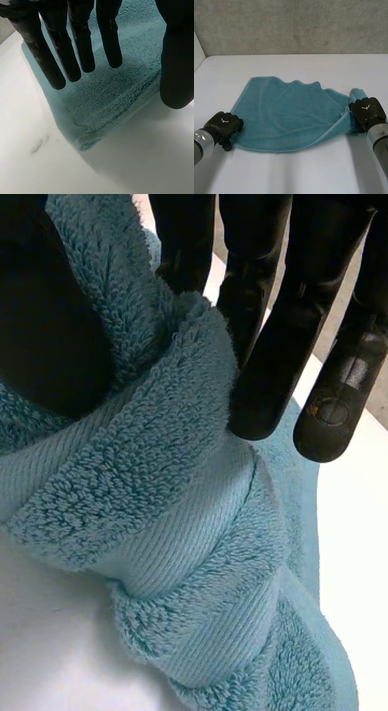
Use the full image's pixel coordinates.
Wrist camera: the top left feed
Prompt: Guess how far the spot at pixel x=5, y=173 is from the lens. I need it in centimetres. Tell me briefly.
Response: Looking through the camera, the spot at pixel x=5, y=173 is about 18.0 centimetres away.

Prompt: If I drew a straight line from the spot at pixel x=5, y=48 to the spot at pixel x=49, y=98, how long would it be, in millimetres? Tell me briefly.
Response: Straight-line distance, the spot at pixel x=5, y=48 to the spot at pixel x=49, y=98: 426 millimetres.

